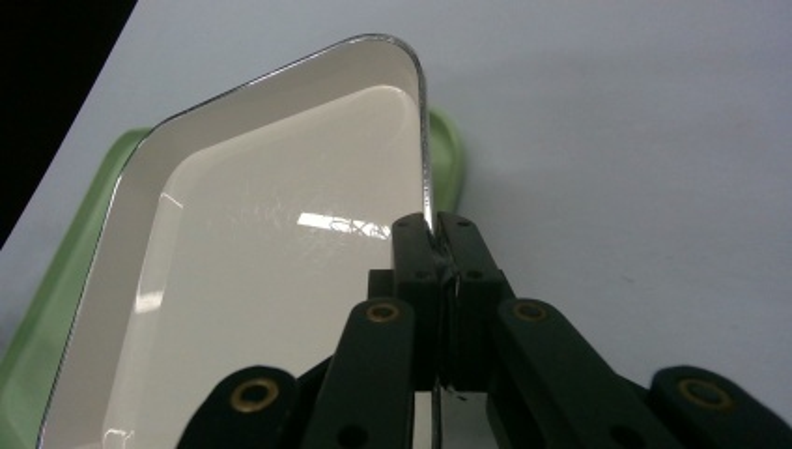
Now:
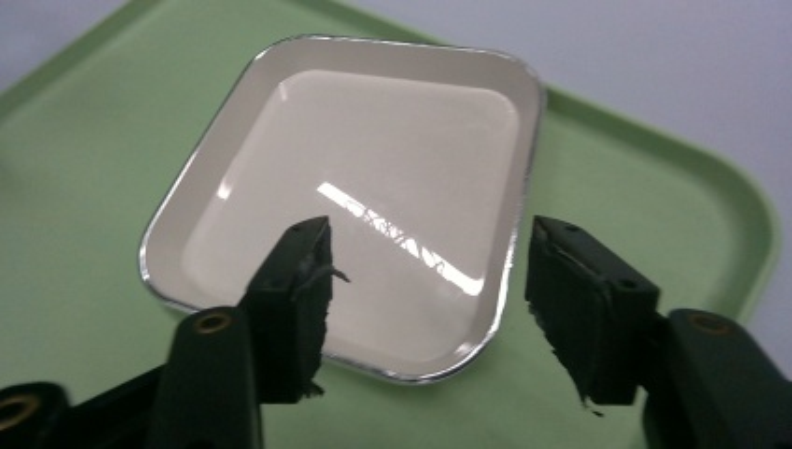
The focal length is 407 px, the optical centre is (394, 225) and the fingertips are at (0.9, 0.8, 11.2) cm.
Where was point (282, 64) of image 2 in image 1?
[154, 168]
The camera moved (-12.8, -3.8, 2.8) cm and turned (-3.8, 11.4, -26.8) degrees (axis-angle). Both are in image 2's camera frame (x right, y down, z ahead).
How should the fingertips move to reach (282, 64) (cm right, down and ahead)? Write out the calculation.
Same point in image 1: (154, 168)
Lens distortion: small
With the camera's turn undone = (154, 168) rotated by (3.8, -11.4, 26.8) degrees = (96, -10)
Disparity in x = 96 - 282 = -186 px
Pixels from centre = 96 - 394 = -298 px
Depth = (focal length * move right - pixels from centre * move ahead) / disparity = (407 * (-12.8) - (-298) * 2.8) / (-186) = (-5209.6 - (-834.4)) / (-186) = -4375.2 / (-186) = 23.5 cm
Right of the camera = (x - centre x) * depth / focal length = (282 - 394) * 23.5 / 407 = -6.5 cm
Down from the camera = (y - centre y) * depth / focal length = (64 - 225) * 23.5 / 407 = -9.3 cm
Offset = (right, down, depth) - fingertips = (-6.5, -9.3, 23.5) - (0.9, 0.8, 11.2) = (-7.4, -10.1, 12.3) cm
Is that point where the fingertips would close? no
